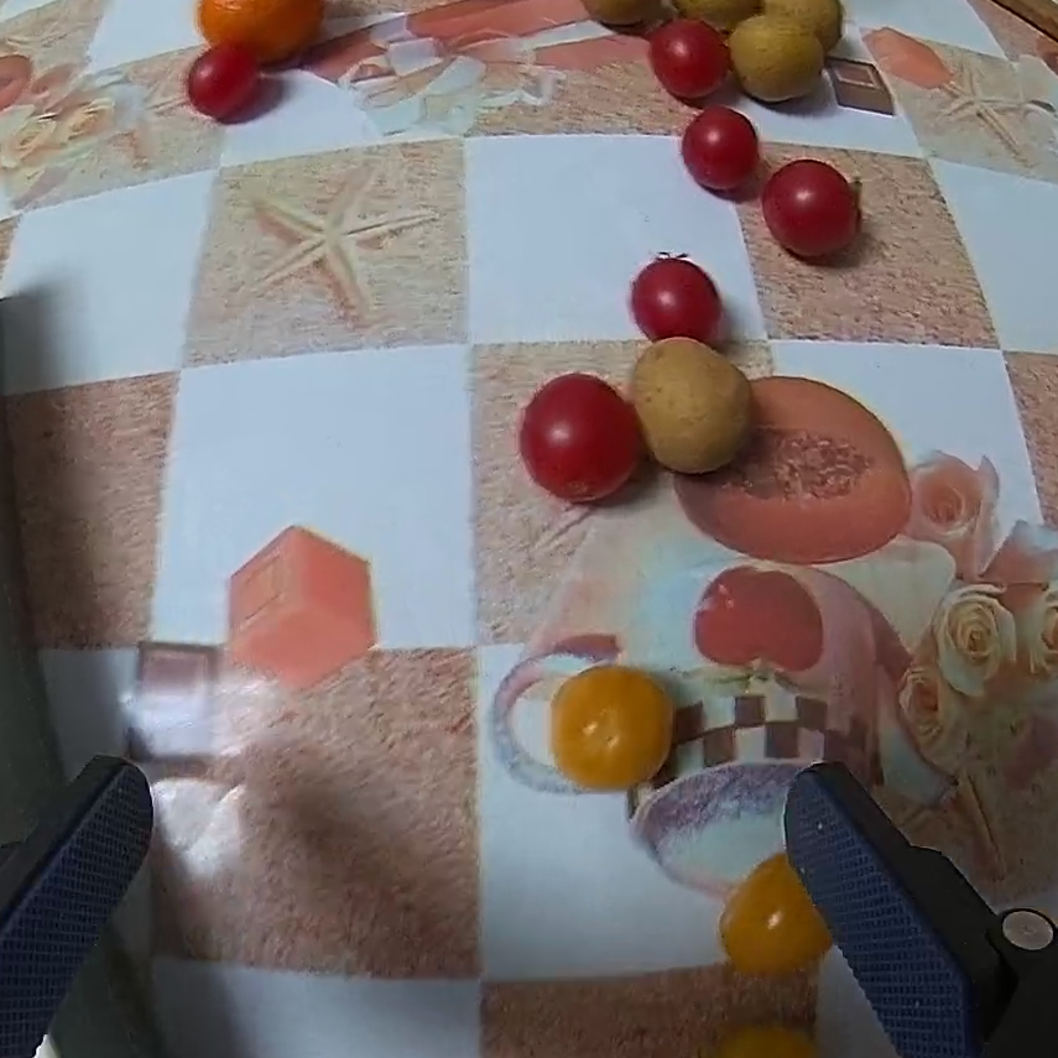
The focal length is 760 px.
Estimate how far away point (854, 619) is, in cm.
13.7
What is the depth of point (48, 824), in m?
0.085
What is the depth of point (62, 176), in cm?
18.7
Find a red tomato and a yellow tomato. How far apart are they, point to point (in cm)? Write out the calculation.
Red tomato: at (577, 432), depth ≈ 13.1 cm
Yellow tomato: at (611, 712), depth ≈ 11.9 cm
Difference in the image plane ≈ 4.6 cm
Depth difference = 13.1 - 11.9 = 1.2 cm
Straight-line distance = √(difference in the image plane² + depth difference²) = √(4.6² + 1.2²) = 4.8 cm
